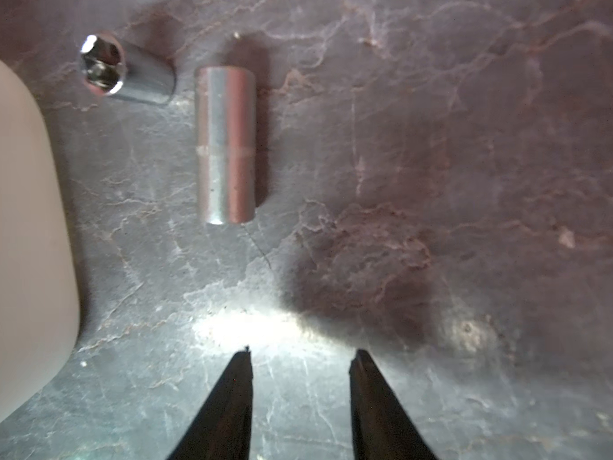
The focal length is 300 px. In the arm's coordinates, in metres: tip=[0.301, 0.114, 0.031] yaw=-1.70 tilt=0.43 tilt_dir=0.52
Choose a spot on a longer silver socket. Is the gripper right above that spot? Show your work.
Longer silver socket: at (226, 93)
Where the gripper would land: (313, 335)
Gap right in the image ≈ -0.024 m
Gap up in the image ≈ 0.081 m
Image right, in the arm's axes = (cos(yaw), sin(yaw)) = (cos(-1.70), sin(-1.70)) = (-0.129, -0.992)
Image up, in the arm's axes = (-sin(yaw), cos(yaw)) = (0.992, -0.129)
Move = gap right × image right + gap up × image up = -0.024 × (-0.129, -0.992) + 0.081 × (0.992, -0.129) = (0.083, 0.013) m
Goal = tip + move = (0.301, 0.114) + (0.083, 0.013) = (0.384, 0.127) m
Length of the move = √(0.083² + 0.013²) = 0.084 m
Lined up (within 0.02 m)? 0.084 ≥ 0.02, so no
